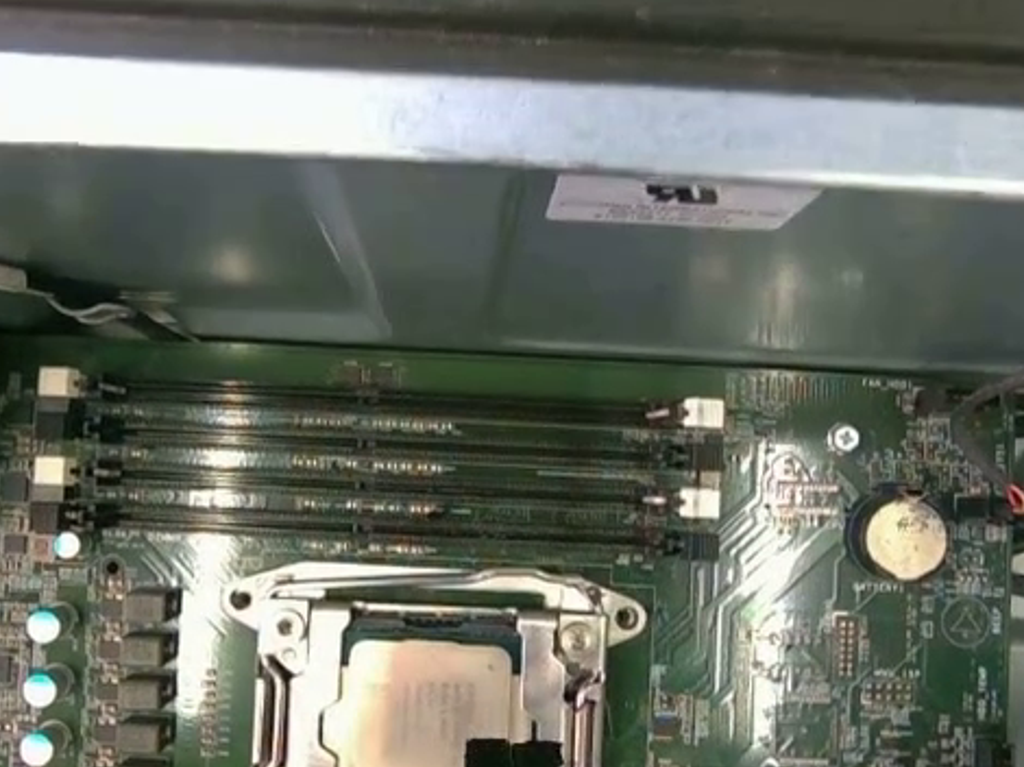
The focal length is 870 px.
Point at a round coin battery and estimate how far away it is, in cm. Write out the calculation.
Location: (903, 539)
Edge pixels: (851, 510), (944, 556)
Span in pixels = sqrt((944 - 851)^2 + (556 - 510)^2) = 104 px
Real span: about 2.4 cm
Depth = focal length * real span / span in pixels = 870 * 2.4 / 104 = 20.1 cm
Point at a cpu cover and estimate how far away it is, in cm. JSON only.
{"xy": [290, 687], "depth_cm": 20.5}
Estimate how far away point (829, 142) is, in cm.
6.5
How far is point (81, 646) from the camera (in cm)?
21.0
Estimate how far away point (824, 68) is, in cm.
6.5
